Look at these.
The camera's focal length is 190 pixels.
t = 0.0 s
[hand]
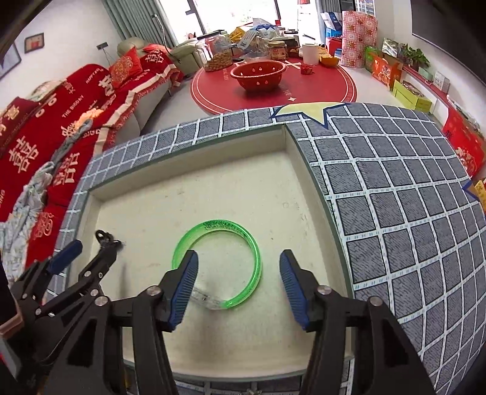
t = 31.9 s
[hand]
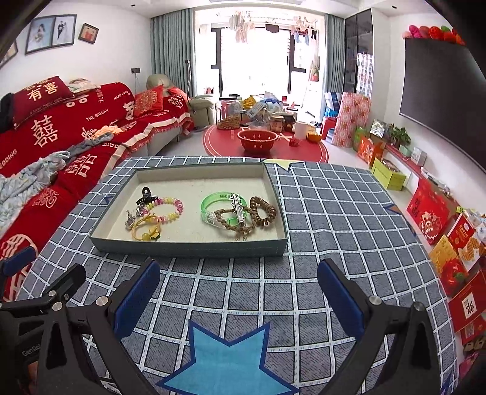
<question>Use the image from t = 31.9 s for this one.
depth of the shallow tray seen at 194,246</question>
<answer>Approximately 0.220 m</answer>
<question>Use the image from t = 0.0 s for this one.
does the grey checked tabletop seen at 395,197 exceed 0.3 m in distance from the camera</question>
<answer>No</answer>
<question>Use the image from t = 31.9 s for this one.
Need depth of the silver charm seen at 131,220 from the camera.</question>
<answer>Approximately 0.281 m</answer>
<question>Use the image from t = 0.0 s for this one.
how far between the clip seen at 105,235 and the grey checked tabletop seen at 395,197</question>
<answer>Approximately 0.323 m</answer>
